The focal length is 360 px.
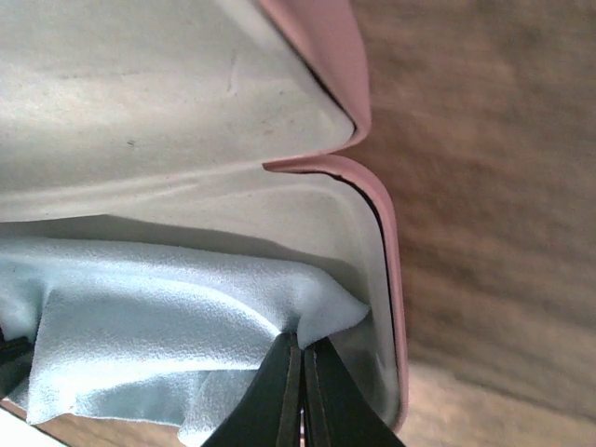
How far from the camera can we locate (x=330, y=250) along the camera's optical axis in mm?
90

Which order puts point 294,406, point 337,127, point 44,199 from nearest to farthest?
1. point 294,406
2. point 337,127
3. point 44,199

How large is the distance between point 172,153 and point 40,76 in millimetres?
41

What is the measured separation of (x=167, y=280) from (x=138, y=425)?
7.4cm

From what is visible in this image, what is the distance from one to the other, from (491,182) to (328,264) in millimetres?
41

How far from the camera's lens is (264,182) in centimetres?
8.8

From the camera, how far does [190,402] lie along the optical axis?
0.356 ft

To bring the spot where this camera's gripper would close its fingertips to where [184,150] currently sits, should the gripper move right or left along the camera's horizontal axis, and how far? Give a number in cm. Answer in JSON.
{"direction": "left", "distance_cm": 2.9}

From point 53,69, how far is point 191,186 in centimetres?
4.6

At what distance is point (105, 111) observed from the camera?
9.2 cm

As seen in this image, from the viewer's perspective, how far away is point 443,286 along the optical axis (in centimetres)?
8.5

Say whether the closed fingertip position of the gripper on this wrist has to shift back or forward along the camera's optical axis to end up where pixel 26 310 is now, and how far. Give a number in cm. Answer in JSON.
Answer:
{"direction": "forward", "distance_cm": 2.0}

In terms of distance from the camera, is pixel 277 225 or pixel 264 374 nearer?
pixel 264 374

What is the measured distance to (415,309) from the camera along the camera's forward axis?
0.088 m

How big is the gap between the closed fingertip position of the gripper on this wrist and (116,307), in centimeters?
5.7

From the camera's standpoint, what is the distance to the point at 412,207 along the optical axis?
81mm

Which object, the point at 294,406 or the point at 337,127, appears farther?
the point at 337,127

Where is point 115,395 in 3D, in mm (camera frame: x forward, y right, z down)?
(117, -59, 56)

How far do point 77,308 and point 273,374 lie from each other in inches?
2.91

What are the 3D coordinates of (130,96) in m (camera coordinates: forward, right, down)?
(0.089, -0.041, -0.031)

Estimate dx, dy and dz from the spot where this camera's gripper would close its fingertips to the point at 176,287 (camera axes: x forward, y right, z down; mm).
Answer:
(6, -35, -17)

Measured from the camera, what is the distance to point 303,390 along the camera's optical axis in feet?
0.243

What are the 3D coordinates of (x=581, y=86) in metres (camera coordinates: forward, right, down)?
(0.065, 0.052, -0.025)

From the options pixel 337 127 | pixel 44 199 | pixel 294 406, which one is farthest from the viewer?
pixel 44 199

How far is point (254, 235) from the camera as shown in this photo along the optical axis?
0.307ft

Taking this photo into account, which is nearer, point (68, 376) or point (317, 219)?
point (317, 219)
